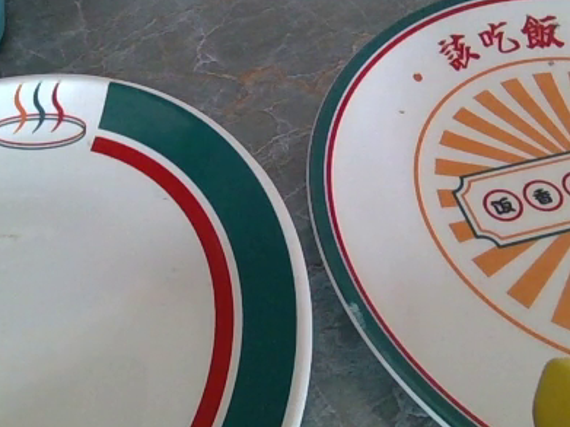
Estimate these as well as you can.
Depth to point (301,82), please. In centimeters, please.
21.4
Looking from the camera, how much further away is point (88,188) than point (22,379)? In centimeters, please.
3.1
Need depth of point (0,210) from the camera. In centimeters, please.
17.8
In this picture, how far from the camera is point (12,405)? In centimeters, please.
14.6
What's the distance to point (309,203) from the camera position? In centimeters, please.
16.3
Less than 9 cm between the lens and point (471,267)? Reply YES or NO.
NO
Measure the straight-line distance from point (471,267) to point (22,379). In centimeters, please.
12.6
I want to know how far point (12,405) is from point (0,210). In centimeters, please.
6.3
